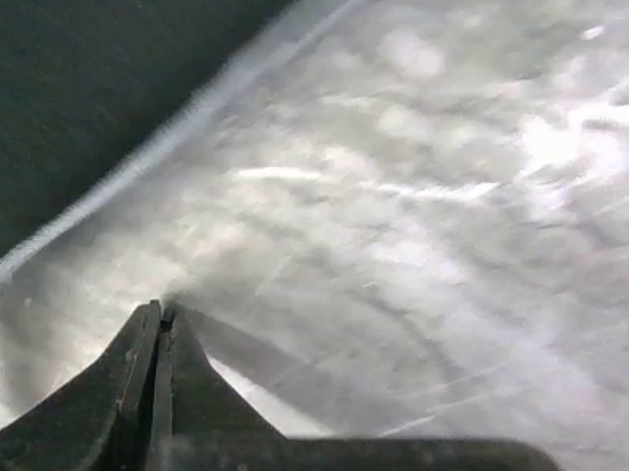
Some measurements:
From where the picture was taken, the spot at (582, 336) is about 13 centimetres away.
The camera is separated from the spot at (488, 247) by 13 centimetres.
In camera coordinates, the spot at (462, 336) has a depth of 14 centimetres.
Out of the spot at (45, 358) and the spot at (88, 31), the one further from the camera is the spot at (45, 358).
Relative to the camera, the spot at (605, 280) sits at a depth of 13 centimetres.
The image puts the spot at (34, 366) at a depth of 17 centimetres.
